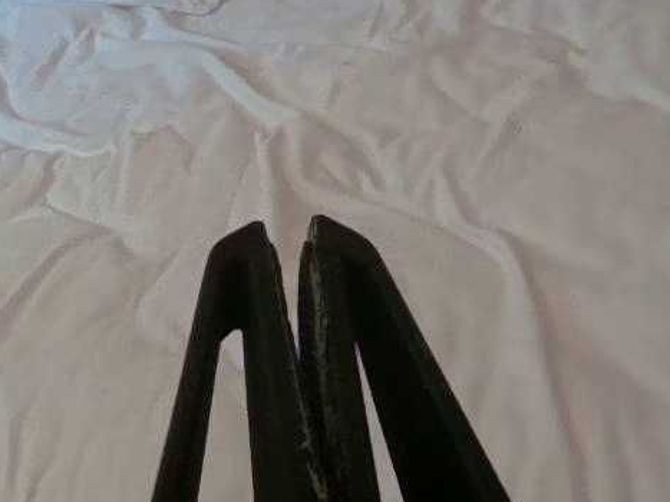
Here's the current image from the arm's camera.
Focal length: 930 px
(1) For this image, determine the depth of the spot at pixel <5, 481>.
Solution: approx. 58.5cm
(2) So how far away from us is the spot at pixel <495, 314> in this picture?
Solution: approx. 60.7cm
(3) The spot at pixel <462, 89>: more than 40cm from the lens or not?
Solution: yes
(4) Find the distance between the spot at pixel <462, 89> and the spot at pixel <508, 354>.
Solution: approx. 30.0cm
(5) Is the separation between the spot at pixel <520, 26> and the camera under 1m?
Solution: yes
